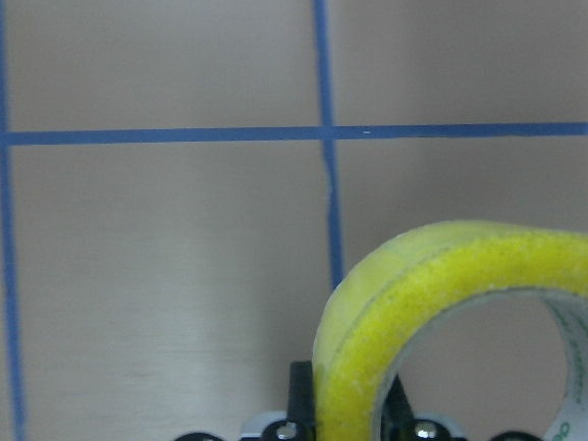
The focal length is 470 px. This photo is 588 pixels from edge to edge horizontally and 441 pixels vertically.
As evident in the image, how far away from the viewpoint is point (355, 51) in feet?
1.16

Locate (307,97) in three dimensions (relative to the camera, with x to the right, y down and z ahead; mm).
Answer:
(10, -92, 353)

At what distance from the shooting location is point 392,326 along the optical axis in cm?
11.9

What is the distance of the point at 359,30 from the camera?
0.35 metres

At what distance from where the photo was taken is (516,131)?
350 millimetres

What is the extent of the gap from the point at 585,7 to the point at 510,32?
61 mm

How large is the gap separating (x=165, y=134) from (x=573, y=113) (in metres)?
0.31

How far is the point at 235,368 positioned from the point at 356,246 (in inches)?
5.03

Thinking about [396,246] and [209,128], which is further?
[209,128]

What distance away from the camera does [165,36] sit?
14.00 inches

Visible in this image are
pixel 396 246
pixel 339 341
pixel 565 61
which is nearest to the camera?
pixel 339 341

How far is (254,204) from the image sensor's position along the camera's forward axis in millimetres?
354

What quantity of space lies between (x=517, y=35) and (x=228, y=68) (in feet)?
0.71

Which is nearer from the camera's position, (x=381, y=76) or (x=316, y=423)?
(x=316, y=423)

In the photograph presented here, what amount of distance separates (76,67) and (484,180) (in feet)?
1.04

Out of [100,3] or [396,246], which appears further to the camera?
[100,3]

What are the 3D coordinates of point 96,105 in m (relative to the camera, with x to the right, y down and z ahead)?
(-0.148, -0.086, 0.356)

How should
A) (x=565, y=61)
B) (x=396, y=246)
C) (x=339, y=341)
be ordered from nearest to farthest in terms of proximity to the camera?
1. (x=339, y=341)
2. (x=396, y=246)
3. (x=565, y=61)

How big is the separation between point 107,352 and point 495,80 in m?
0.35

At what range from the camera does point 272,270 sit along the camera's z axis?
35.3 centimetres

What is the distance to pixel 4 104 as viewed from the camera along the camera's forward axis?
0.36m

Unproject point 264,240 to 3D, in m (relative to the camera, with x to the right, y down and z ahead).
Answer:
(-0.022, 0.015, 0.353)

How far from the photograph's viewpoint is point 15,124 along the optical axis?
0.36m
